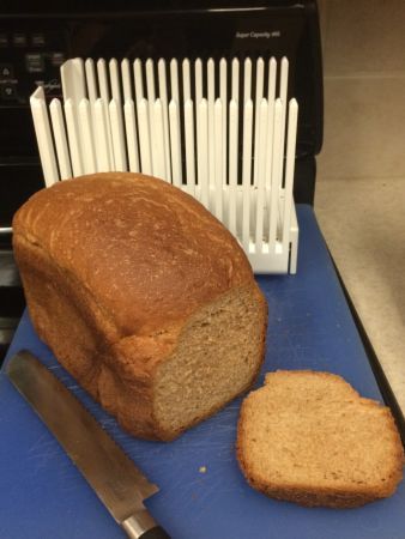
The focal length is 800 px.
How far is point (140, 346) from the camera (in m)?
0.62
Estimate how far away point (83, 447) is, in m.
0.64
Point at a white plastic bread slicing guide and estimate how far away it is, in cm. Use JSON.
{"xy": [185, 139], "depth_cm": 78.2}
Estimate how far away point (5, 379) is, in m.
0.71
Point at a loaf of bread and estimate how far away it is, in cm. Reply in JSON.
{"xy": [140, 297], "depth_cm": 61.8}
